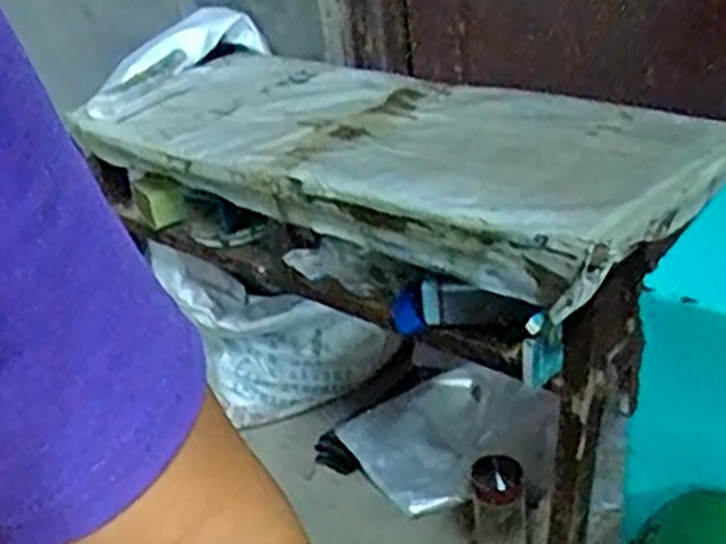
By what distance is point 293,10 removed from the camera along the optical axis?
5.026 ft

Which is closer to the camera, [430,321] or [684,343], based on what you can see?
[684,343]

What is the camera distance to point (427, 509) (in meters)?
1.252

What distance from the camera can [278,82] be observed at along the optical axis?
1.371 m

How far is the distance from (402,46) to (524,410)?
0.674 m

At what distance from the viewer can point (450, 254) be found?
91.3cm

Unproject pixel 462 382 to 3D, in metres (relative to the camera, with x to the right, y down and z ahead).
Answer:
(0.168, 0.186, 1.436)

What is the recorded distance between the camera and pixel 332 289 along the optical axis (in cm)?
111.3

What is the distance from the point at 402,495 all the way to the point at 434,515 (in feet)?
0.192

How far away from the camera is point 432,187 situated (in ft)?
3.226

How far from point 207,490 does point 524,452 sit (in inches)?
45.37

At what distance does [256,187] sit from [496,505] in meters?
0.521

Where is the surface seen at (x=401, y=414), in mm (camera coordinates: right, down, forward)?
(66, 247, 1477)

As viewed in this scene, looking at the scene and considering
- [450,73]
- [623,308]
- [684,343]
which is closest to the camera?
[684,343]

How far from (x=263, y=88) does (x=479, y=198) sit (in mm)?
563

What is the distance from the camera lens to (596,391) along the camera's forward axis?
3.003 ft

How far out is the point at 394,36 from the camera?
1.543 m

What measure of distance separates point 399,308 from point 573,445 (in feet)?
0.844

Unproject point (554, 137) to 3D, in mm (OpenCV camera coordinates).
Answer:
(248, -174, 1107)

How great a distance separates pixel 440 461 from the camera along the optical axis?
131.3 centimetres

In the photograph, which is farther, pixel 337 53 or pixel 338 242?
pixel 337 53

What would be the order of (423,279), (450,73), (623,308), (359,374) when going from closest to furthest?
(623,308) → (423,279) → (359,374) → (450,73)

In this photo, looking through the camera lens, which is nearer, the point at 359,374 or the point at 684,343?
the point at 684,343
